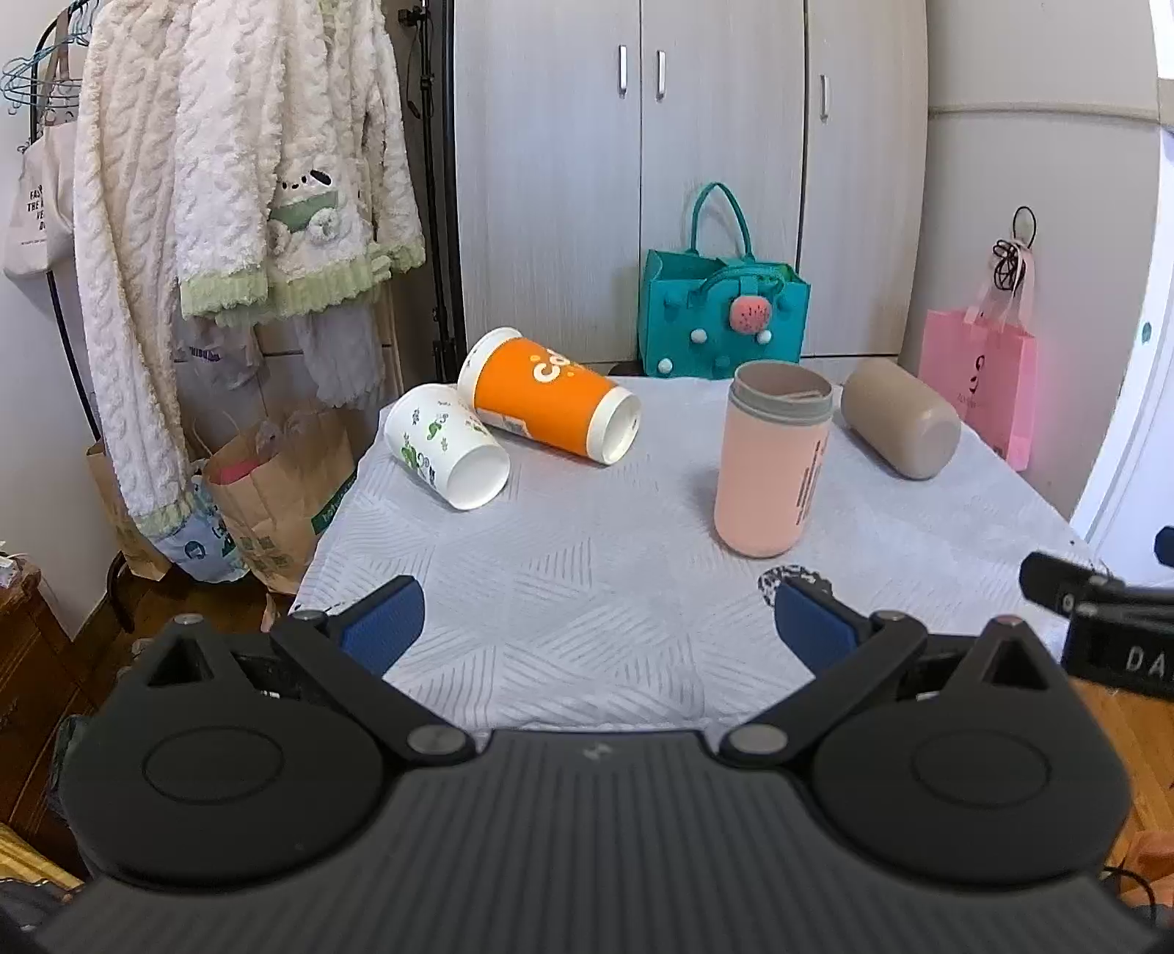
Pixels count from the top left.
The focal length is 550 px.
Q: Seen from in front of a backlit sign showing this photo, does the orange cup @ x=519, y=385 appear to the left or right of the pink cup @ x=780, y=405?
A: left
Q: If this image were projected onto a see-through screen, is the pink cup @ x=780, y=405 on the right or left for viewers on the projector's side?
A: right
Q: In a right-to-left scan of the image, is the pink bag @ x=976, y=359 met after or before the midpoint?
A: before
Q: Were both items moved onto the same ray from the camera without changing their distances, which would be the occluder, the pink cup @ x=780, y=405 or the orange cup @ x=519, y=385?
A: the pink cup
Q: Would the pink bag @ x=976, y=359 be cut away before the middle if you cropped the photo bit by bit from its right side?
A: yes
